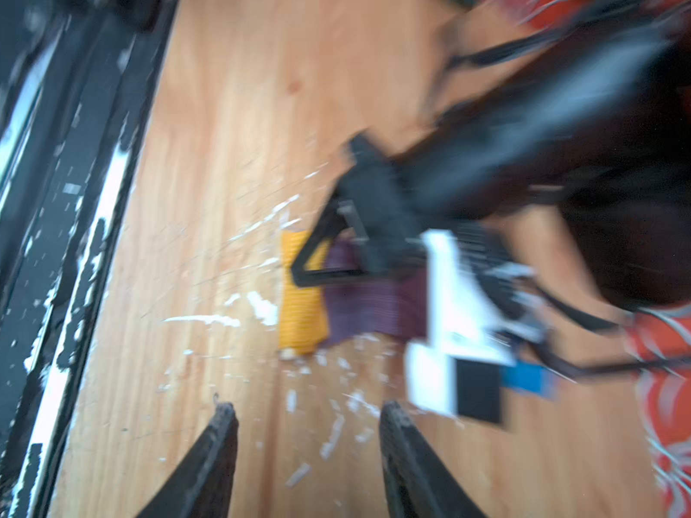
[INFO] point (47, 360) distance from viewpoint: 6.1 in.
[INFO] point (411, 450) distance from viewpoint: 2.9 in.
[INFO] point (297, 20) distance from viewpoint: 12.1 in.
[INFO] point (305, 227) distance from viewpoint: 10.2 in.
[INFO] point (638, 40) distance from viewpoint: 4.9 in.
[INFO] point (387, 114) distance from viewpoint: 13.7 in.
